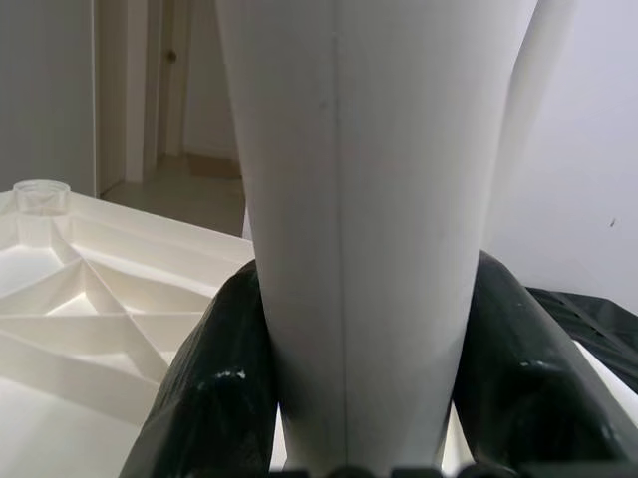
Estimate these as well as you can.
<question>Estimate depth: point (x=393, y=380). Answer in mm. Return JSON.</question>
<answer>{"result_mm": 60}</answer>
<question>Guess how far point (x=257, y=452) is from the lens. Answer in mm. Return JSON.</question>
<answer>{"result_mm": 61}</answer>
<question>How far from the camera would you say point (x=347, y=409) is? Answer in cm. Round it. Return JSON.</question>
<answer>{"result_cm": 6}</answer>
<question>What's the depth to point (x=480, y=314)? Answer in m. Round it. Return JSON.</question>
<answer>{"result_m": 0.06}</answer>
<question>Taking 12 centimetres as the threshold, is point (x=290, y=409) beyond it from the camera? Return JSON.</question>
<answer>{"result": false}</answer>
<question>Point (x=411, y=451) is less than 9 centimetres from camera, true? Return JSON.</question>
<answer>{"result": true}</answer>
